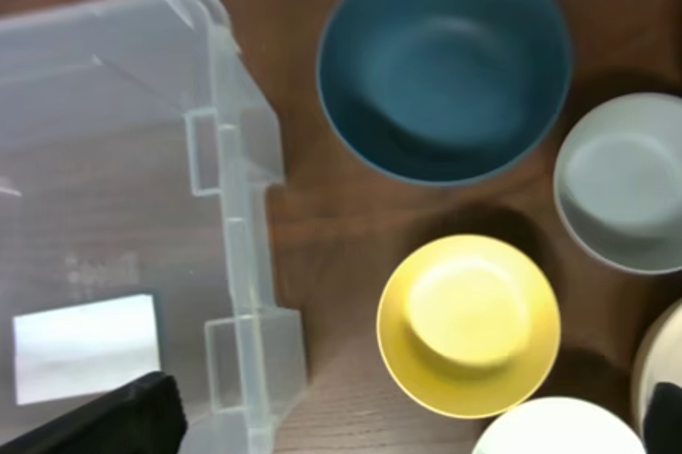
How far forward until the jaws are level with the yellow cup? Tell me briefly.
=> Close to 23.4 centimeters.
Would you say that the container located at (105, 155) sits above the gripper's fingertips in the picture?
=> Yes.
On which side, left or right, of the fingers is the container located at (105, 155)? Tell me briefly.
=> Left, no doubt.
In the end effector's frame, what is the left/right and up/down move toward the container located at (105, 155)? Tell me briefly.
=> Go 25.3 centimeters to the left and 3.4 centimeters down.
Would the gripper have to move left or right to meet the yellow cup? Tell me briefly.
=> right
